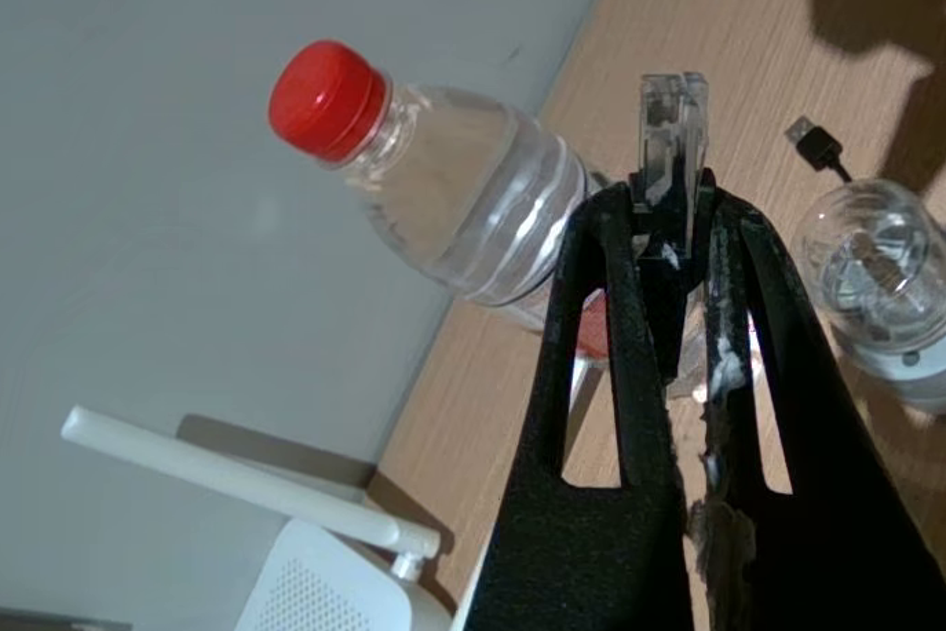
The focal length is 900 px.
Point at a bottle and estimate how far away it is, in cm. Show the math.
Position in the image: (468, 182)
Opposite edges: (390, 246), (461, 90)
Span in pixels = sqrt((461 - 390)^2 + (246 - 90)^2) = 171 px
Real span ≈ 5.4 cm
Distance from the camera = focal length * real span / span in pixels = 900 * 5.4 / 171 = 28.4 cm
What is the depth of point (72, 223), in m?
0.375
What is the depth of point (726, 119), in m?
0.465
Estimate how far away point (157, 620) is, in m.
0.428
